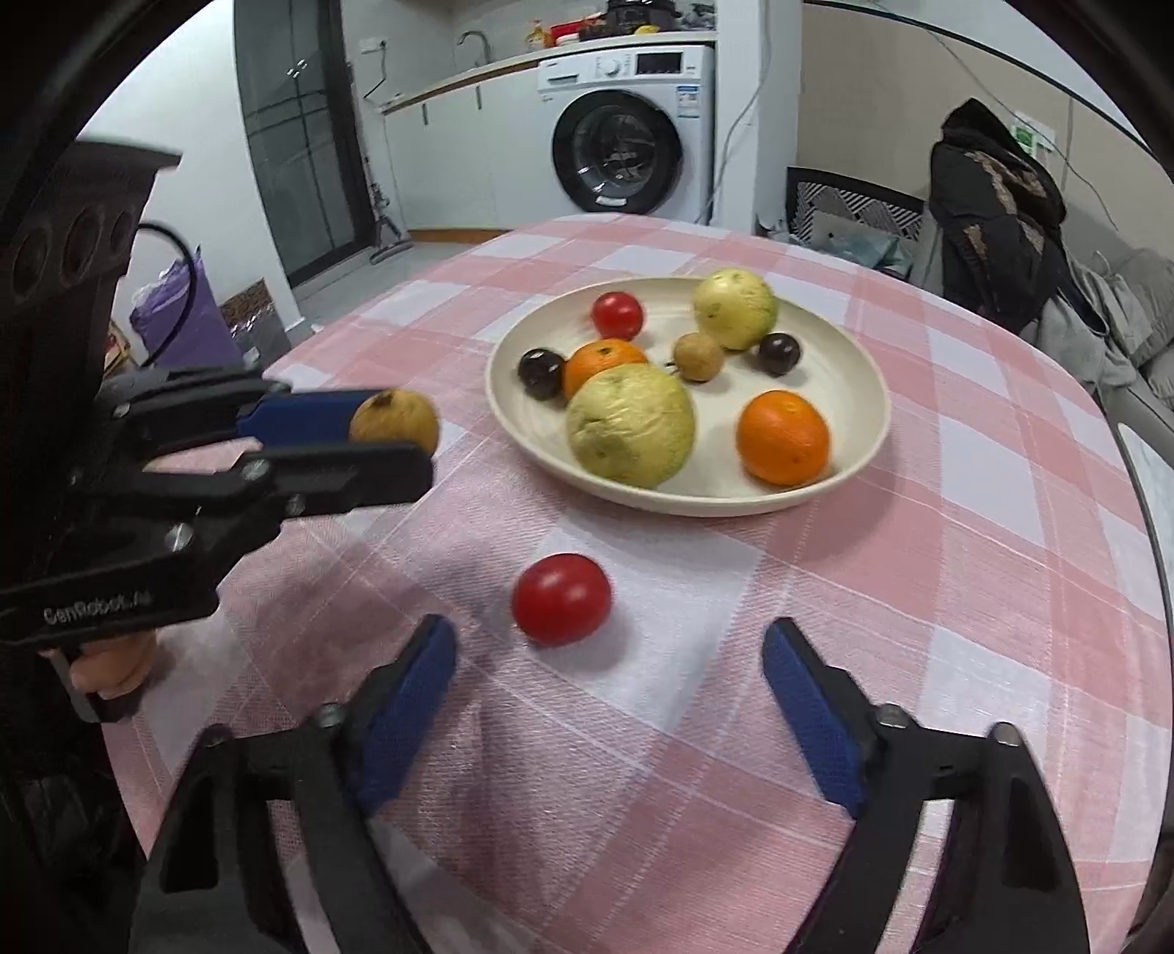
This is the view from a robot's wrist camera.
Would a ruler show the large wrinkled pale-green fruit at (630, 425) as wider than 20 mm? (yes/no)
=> yes
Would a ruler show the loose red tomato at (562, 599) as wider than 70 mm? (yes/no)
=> no
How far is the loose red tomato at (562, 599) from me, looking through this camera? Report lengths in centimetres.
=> about 12.5 cm
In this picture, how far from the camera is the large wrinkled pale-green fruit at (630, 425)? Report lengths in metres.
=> about 0.142 m
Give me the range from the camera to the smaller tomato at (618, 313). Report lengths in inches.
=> about 9.3 in
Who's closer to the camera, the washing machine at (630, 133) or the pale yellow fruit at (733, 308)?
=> the pale yellow fruit
